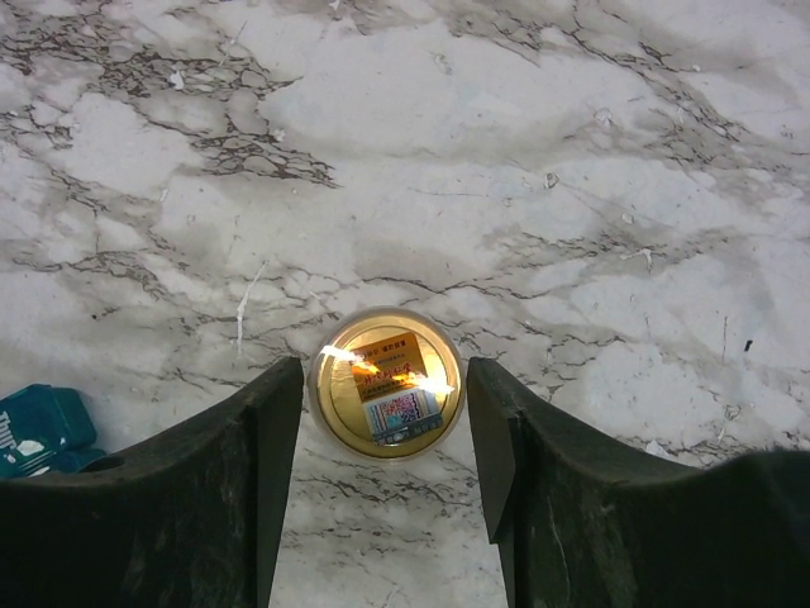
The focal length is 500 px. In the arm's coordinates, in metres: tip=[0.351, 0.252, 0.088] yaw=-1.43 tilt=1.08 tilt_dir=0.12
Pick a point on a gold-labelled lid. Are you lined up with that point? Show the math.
Gold-labelled lid: at (386, 379)
Where the gripper would land if lowered vertically: (384, 367)
Gap right in the picture: about 0.000 m
Gap up in the picture: about -0.004 m
Picture right, in the arm's axes = (cos(yaw), sin(yaw)) = (cos(-1.43), sin(-1.43)) = (0.140, -0.990)
Picture up, in the arm's axes = (-sin(yaw), cos(yaw)) = (0.990, 0.140)
Move = gap right * picture right + gap up * picture up = 0.000 * (0.140, -0.990) + (-0.004) * (0.990, 0.140) = (-0.004, -0.001) m
Target = tip + move = (0.351, 0.252) + (-0.004, -0.001) = (0.347, 0.251) m
Length of the move = sqrt((-0.004)^2 + (-0.001)^2) = 0.004 m
Lined up (within 0.02 m)? 0.004 < 0.02, so yes
